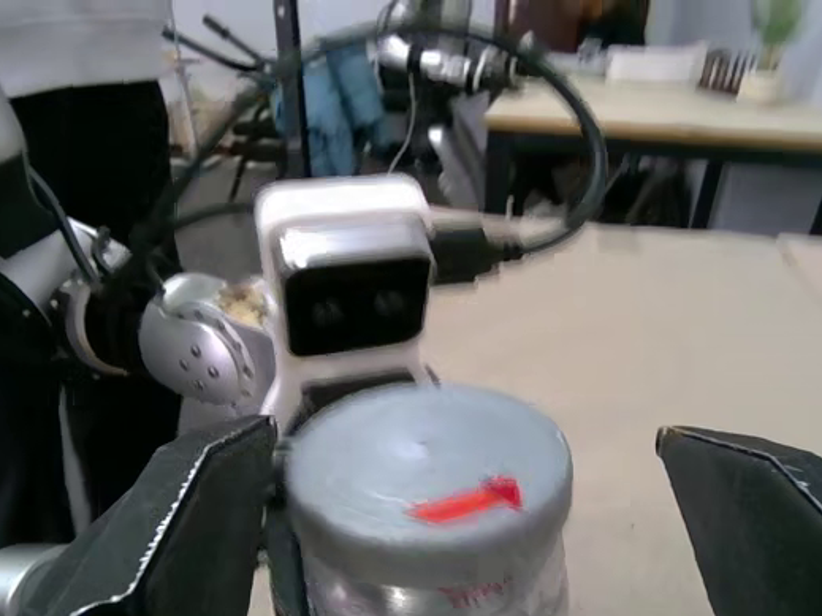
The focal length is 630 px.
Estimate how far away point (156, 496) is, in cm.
6.8
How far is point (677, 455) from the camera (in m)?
0.095
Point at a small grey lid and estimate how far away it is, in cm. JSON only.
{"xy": [407, 475], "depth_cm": 10.3}
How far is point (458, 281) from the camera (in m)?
0.195
